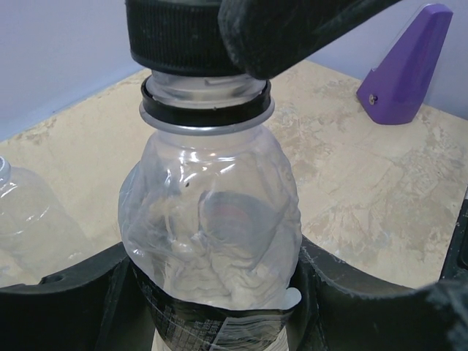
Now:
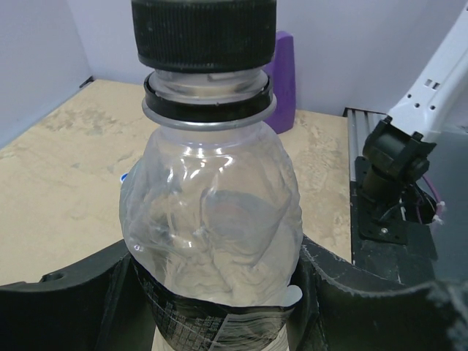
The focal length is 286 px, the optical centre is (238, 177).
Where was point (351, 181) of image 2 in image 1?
[465, 199]
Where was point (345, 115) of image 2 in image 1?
out of view
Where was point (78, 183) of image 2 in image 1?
hidden
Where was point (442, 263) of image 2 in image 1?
out of view
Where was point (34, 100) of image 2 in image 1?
hidden
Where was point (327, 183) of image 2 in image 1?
[434, 192]
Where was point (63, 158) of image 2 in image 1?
hidden
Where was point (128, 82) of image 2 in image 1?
hidden
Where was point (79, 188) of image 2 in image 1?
hidden
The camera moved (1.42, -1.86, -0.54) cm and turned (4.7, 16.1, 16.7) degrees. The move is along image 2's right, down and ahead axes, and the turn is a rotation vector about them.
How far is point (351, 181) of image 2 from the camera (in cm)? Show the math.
Match in image 1: (465, 199)
Lens distortion: small
With the camera's turn undone = (465, 199) rotated by (-4.7, -16.1, -16.7) degrees = (357, 172)
Disparity in y = 172 − 181 = -9 px, too small to triangulate
Depth ≈ 53.6 cm
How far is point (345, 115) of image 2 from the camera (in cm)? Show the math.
Match in image 1: out of view, so can't triangulate
Depth ≈ 72.3 cm
